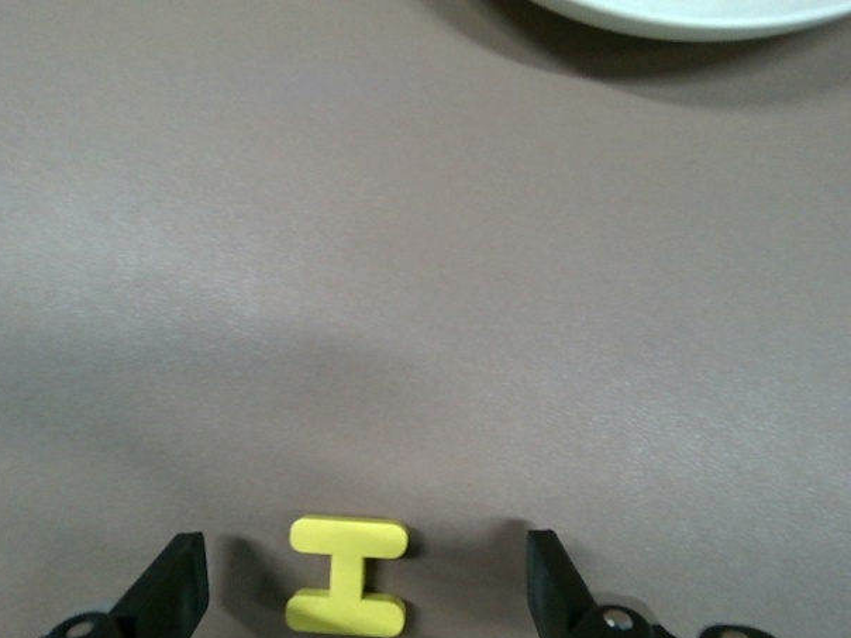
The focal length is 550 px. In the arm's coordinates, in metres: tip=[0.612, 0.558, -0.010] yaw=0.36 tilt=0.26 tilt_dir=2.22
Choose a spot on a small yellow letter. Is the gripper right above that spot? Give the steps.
Small yellow letter: at (338, 609)
Spot straight below the gripper: (367, 538)
Gap right in the picture ≈ -0.006 m
Gap up in the picture ≈ -0.015 m
Picture right, in the arm's axes = (cos(yaw), sin(yaw)) = (cos(0.36), sin(0.36)) = (0.936, 0.352)
Picture up, in the arm's axes = (-sin(yaw), cos(yaw)) = (-0.352, 0.936)
Move = gap right · picture right + gap up · picture up = -0.006 · (0.936, 0.352) + (-0.015) · (-0.352, 0.936) = (0.000, -0.016) m
New position = tip + move = (0.612, 0.558) + (0.000, -0.016) = (0.612, 0.542) m
Distance to move = √(0.000² + (-0.016)²) = 0.016 m
Lined up (within 0.02 m)? 0.016 < 0.02, so yes
